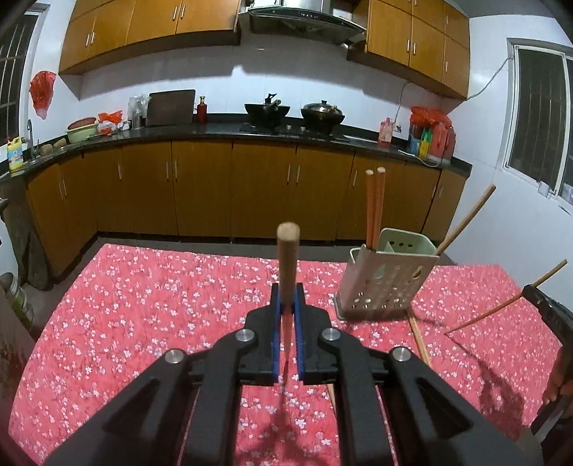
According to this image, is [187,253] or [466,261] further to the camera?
[466,261]

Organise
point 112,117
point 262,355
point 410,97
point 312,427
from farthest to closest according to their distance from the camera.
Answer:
point 410,97, point 112,117, point 312,427, point 262,355

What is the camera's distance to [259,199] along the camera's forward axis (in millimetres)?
1419

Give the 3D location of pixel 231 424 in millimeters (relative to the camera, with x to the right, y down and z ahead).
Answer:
(-14, 50, 43)

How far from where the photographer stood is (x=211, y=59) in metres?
1.338

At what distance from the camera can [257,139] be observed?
122.3 centimetres

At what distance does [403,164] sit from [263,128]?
3.234 feet

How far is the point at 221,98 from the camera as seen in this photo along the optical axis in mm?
1520

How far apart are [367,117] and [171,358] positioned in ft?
6.871

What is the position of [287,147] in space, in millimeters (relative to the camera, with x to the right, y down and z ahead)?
(3, -495, 1267)

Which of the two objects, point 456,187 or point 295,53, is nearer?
point 295,53

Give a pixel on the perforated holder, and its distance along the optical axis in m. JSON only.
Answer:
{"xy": [384, 282], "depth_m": 0.301}

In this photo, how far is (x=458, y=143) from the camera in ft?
5.047

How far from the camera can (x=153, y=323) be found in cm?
28.0

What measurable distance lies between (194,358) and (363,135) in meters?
2.059

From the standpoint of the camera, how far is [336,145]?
1.291 metres

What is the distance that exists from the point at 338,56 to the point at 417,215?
4.803ft

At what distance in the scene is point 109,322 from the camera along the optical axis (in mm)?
254
